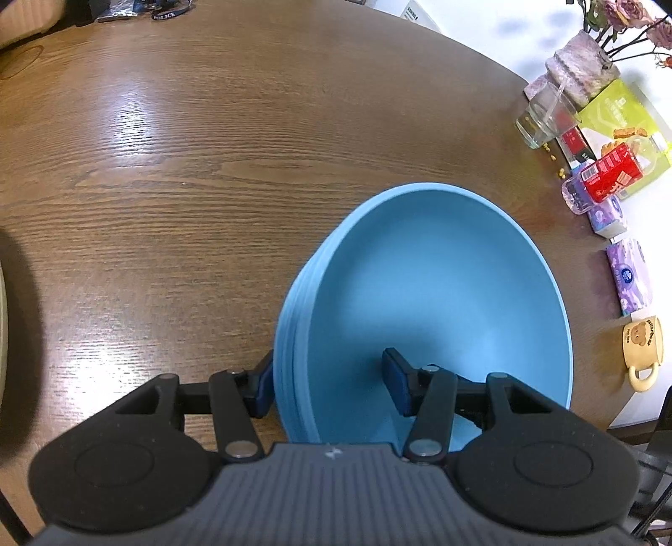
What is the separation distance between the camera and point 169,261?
188 mm

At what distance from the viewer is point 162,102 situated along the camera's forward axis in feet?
0.721

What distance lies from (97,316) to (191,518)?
17.9cm

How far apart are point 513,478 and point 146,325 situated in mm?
199

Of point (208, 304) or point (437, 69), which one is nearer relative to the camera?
point (208, 304)

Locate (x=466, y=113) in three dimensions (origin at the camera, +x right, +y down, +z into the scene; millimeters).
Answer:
(186, -238, 374)

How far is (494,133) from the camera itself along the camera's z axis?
38.5cm

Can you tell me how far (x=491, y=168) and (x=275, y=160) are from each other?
0.274 metres

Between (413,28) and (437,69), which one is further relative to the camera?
(413,28)

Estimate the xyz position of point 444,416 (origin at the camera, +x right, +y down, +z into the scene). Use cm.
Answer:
(2.8, 3.5, 7.2)

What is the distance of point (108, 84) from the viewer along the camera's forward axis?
0.674 ft

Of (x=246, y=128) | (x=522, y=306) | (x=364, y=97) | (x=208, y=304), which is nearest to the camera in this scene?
(x=522, y=306)

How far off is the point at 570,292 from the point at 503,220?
0.316 meters

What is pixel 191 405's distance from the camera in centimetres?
9.0

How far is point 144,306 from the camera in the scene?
0.568 ft

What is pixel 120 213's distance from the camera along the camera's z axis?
0.183 m

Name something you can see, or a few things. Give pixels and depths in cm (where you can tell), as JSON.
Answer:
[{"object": "brown wooden table", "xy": [189, 168], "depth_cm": 21.1}, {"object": "yellow bear mug", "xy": [643, 347]}, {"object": "glass", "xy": [542, 116]}, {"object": "red carton", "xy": [611, 177]}, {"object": "flower vase", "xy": [584, 74]}]

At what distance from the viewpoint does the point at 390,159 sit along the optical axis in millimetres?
283
